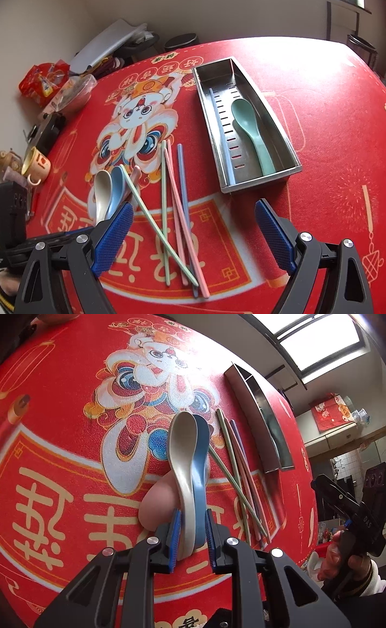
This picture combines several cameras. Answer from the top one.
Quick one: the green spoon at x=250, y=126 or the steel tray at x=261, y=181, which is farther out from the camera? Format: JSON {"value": "green spoon"}
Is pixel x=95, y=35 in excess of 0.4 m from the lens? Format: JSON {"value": true}
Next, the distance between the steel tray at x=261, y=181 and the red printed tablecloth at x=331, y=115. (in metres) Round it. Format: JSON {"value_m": 0.21}
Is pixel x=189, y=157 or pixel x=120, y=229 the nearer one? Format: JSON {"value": "pixel x=120, y=229"}
